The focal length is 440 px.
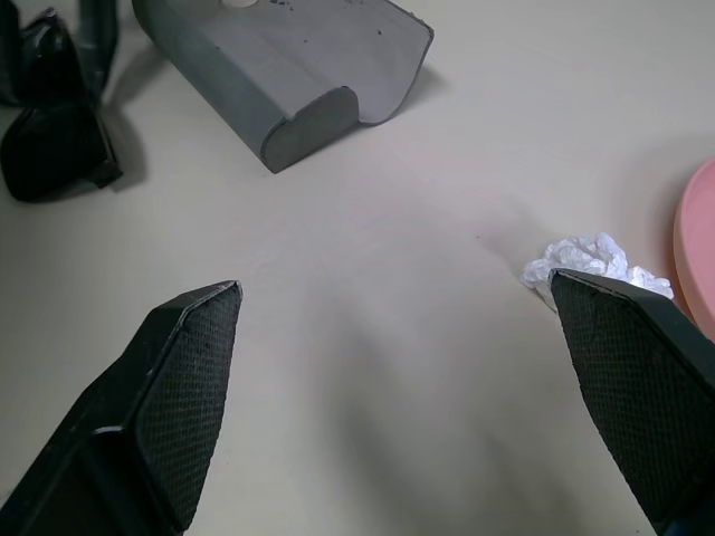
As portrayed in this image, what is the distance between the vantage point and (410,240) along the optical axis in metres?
0.21

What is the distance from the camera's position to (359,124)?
0.25m

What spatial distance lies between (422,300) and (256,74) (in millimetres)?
140

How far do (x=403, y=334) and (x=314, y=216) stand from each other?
7.3cm

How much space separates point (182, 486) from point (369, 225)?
15.9 cm

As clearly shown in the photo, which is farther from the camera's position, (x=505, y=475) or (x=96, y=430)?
(x=505, y=475)

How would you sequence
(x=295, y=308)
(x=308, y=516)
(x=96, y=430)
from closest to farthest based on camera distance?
(x=96, y=430) → (x=308, y=516) → (x=295, y=308)

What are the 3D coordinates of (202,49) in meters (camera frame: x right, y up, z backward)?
(-0.080, 0.112, -0.229)

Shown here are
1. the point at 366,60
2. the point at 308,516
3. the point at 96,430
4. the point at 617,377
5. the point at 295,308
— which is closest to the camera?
the point at 96,430

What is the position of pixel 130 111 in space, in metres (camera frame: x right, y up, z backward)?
(-0.126, 0.086, -0.246)

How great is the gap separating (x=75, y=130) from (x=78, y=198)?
3.4 centimetres

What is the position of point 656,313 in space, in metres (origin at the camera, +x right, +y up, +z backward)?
(0.047, -0.008, -0.069)

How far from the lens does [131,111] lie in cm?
24.6

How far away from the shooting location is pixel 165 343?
0.218ft

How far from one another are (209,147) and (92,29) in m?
0.10

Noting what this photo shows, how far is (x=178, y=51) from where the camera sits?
243mm

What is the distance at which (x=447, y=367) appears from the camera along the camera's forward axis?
0.17 metres

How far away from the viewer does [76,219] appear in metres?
0.20

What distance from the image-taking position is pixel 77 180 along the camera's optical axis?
21.6cm

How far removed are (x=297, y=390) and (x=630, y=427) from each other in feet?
0.38

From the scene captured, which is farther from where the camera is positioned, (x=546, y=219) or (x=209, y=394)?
(x=546, y=219)

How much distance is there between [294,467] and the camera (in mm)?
150

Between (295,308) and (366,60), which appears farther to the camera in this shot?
(366,60)
